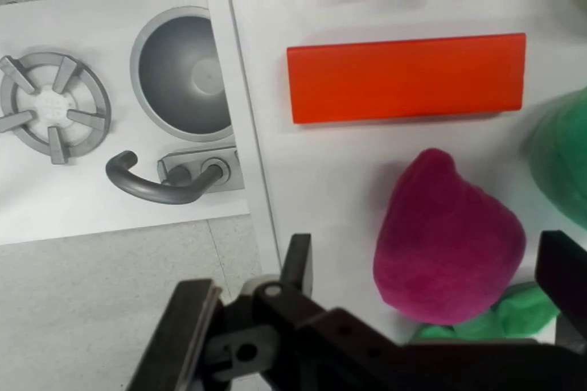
farther item, the beetroot plushy vs the toy burner: the toy burner
the red block depth (from camera): 0.164 m
the beetroot plushy_width: 0.055 m
